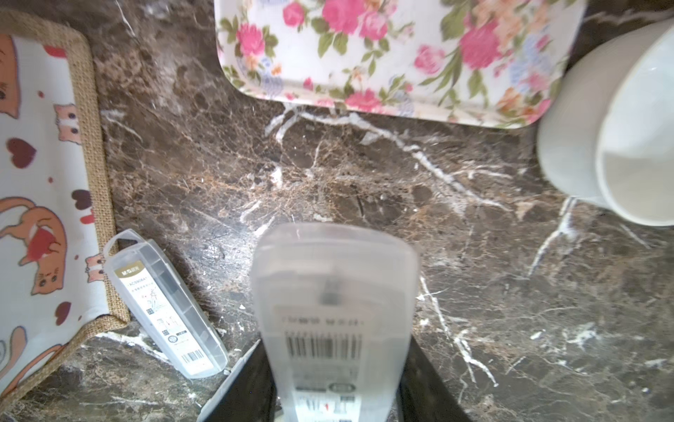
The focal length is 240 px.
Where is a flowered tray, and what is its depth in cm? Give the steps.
Position in the image: (467, 62)
Endpoints: (220, 63), (565, 63)
Span in the image = 565 − 220 = 345 px
Actual span ≈ 21.3 cm
Depth = focal length × actual span / span in the image = 240 × 21.3 / 345 = 14.8 cm
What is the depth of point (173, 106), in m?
0.167
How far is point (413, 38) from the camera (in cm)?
15.3
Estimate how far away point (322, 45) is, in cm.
15.4
